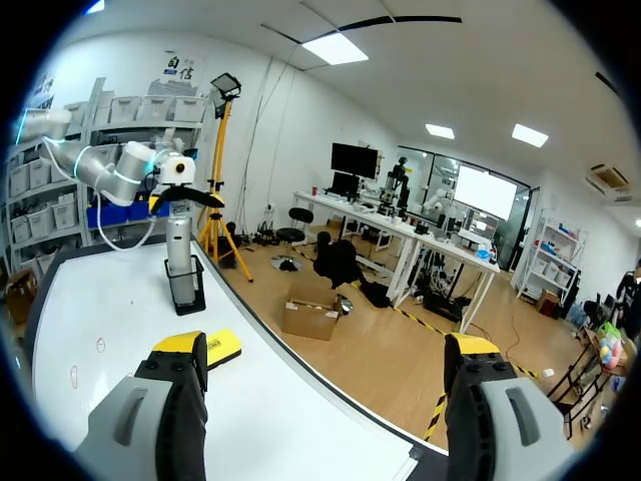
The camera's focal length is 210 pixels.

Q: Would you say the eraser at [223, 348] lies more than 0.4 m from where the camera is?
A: No
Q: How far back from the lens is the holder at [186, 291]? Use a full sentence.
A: The holder at [186, 291] sits 0.35 m from the camera.
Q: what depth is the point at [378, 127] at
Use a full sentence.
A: The depth of the point at [378, 127] is 4.32 m.
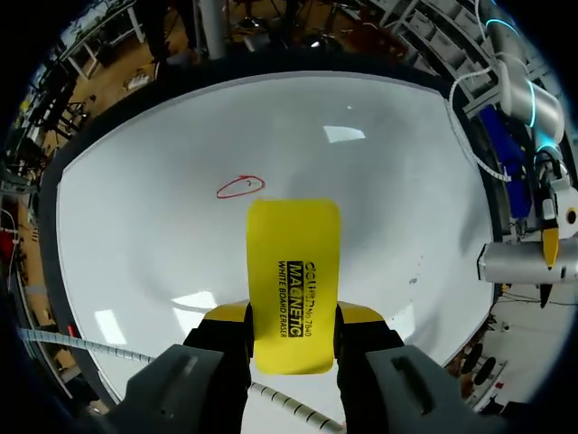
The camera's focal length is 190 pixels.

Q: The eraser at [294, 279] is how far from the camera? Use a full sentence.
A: The depth at the eraser at [294, 279] is 0.09 m.
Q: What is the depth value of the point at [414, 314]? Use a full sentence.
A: The camera sees the point at [414, 314] at a depth of 0.21 m.
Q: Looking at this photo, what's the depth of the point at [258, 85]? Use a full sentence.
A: The point at [258, 85] sits 0.21 m from the camera.
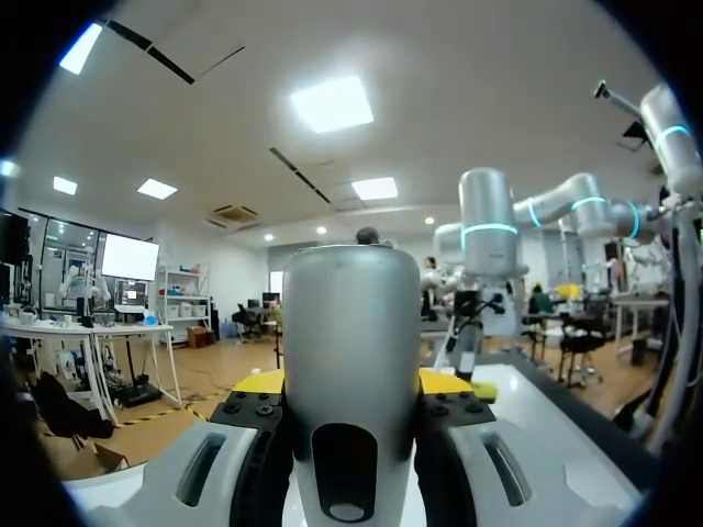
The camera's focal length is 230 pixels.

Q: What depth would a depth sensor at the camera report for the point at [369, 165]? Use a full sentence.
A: The estimated depth of the point at [369, 165] from the camera is 2.76 m.
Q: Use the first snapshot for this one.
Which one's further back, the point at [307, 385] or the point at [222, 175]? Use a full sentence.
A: Of the two, the point at [307, 385] and the point at [222, 175], the farther is the point at [222, 175].
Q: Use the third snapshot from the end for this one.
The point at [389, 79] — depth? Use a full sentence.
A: Relative to the camera, the point at [389, 79] sits at a depth of 2.31 m.
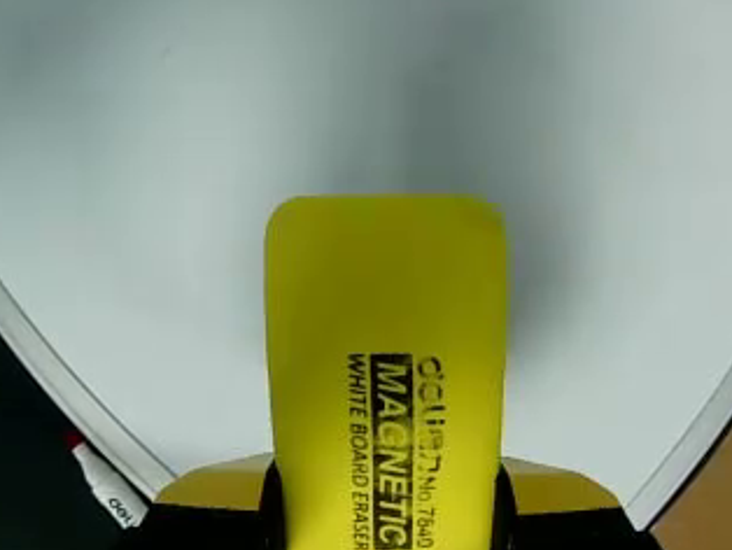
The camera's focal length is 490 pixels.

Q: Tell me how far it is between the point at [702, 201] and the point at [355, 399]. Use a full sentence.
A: Between the point at [702, 201] and the point at [355, 399], the distance is 0.16 m.
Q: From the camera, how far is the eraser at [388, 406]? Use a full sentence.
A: From the viewpoint of this photo, the eraser at [388, 406] is 0.09 m away.
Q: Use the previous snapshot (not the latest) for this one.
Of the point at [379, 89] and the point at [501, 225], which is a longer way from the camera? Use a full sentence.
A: Seen from the camera, of the point at [379, 89] and the point at [501, 225] the further one is the point at [379, 89].
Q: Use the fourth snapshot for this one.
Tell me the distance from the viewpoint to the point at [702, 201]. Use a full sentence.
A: Relative to the camera, the point at [702, 201] sits at a depth of 0.16 m.
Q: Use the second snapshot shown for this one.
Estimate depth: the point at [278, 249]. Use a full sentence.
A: From the look of it, the point at [278, 249] is 0.09 m from the camera.
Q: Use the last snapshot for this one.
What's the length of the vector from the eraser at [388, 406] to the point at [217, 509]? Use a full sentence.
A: The Euclidean distance from the eraser at [388, 406] to the point at [217, 509] measures 0.04 m.
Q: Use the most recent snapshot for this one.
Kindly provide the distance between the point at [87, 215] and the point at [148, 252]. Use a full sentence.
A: Measured point to point, the point at [87, 215] and the point at [148, 252] are 0.03 m apart.
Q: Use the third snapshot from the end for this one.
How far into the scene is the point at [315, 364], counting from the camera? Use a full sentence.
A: The z-distance from the camera to the point at [315, 364] is 0.08 m.
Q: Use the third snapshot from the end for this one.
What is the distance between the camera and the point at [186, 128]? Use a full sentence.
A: The distance from the camera to the point at [186, 128] comes out to 0.19 m.
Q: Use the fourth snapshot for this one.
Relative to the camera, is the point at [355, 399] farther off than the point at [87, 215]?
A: No
